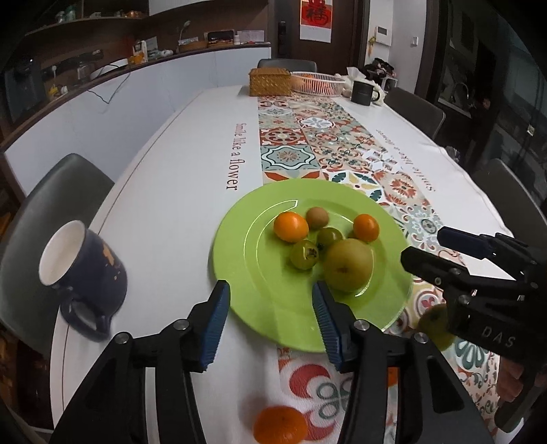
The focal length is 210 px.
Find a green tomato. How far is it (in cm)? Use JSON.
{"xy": [304, 254], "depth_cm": 19.7}
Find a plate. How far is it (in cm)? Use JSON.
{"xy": [246, 273], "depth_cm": 20.0}
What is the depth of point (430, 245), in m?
0.238
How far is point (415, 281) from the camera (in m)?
0.204
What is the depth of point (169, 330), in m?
0.072
